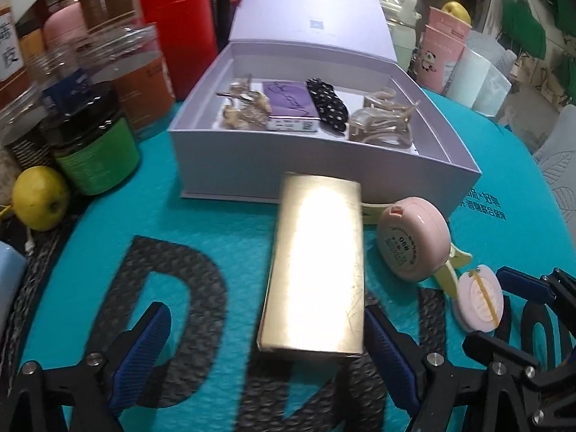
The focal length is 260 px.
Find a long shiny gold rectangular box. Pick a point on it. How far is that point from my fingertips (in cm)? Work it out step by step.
Where the fingertips would meet: pixel (261, 300), depth ~ 13.1 cm
Long shiny gold rectangular box: pixel (313, 308), depth ~ 10.7 cm
Ahead = object depth - fingertip depth = 10.7 - 13.1 = -2.4 cm
Right of the fingertips ~ 2.3 cm
Down from the fingertips ~ -0.2 cm
Total distance = sqrt(ahead**2 + right**2 + down**2) = sqrt((-2.4)**2 + 2.3**2 + (-0.2)**2) = 3.3 cm
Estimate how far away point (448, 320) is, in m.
0.134
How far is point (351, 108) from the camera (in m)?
0.267
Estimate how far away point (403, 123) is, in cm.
20.6
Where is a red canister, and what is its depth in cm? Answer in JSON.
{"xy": [190, 40], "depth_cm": 21.8}
